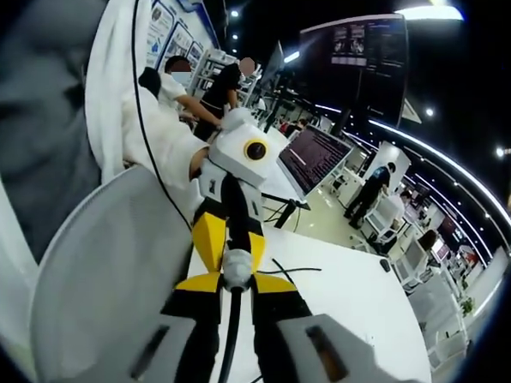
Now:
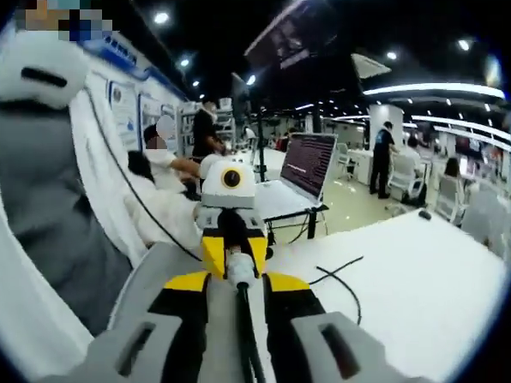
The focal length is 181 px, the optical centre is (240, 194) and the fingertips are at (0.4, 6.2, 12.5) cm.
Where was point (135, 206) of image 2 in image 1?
[130, 116]
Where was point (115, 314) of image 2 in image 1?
[64, 228]
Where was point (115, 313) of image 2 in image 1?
[65, 226]
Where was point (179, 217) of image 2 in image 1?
[175, 148]
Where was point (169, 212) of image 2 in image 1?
[165, 138]
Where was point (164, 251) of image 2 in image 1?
[141, 177]
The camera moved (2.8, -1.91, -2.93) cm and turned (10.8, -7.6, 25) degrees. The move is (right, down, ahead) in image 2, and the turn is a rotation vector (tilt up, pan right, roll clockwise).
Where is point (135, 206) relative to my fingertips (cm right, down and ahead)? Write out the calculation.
Same point in image 1: (130, 116)
Lens distortion: too large to triangulate
Depth by eye ≈ 29.4 cm
Right of the camera ≈ -19.5 cm
Down from the camera ≈ 2.4 cm
From the fingertips = (right, down, depth) - fingertips = (-19.5, 2.4, 29.4) - (0.4, 6.2, 12.5) = (-19.9, -3.8, 16.9) cm
Between the fingers? no
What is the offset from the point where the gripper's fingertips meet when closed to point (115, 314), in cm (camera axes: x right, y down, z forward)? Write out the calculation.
Same point in image 1: (64, 228)
Lens distortion: too large to triangulate
Depth by eye ≈ 13.6 cm
Right of the camera ≈ -14.6 cm
Down from the camera ≈ 14.1 cm
From the fingertips = (right, down, depth) - fingertips = (-14.6, 14.1, 13.6) - (0.4, 6.2, 12.5) = (-15.0, 7.9, 1.1) cm
Between the fingers? no
